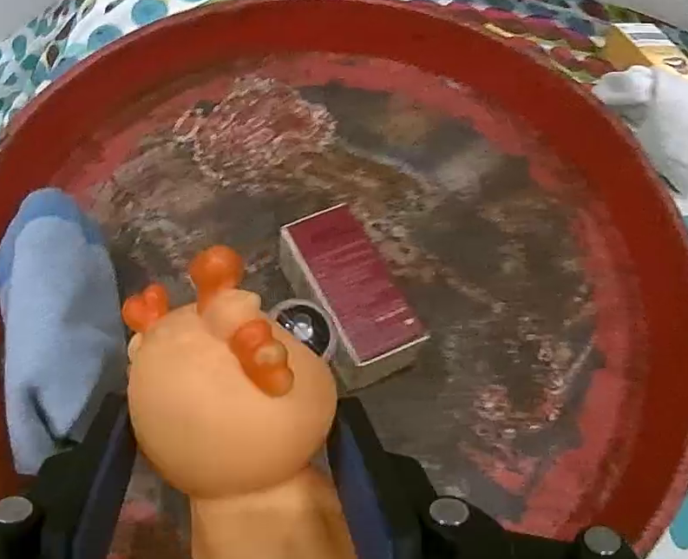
<question>What is the distance between the camera and the surface at (605,67)?</question>
<answer>332 mm</answer>
<question>Estimate how far from the lens the surface at (140,267) is.</question>
<answer>218 mm</answer>
<question>camera to the surface at (644,231) longer than camera to the surface at (18,238)? True or false?</question>
<answer>true</answer>
<question>Given the surface at (54,4) and the surface at (389,98), return the one farther from the camera.</question>
<answer>the surface at (54,4)</answer>
<question>Give me the depth of the surface at (567,277).</question>
<answer>237 mm</answer>
<question>How far is it from the surface at (644,231) over to the surface at (389,98)?</question>
<answer>155 mm</answer>
<question>How far are the surface at (140,267) and the surface at (18,238) from each other?</question>
<answer>60 mm</answer>
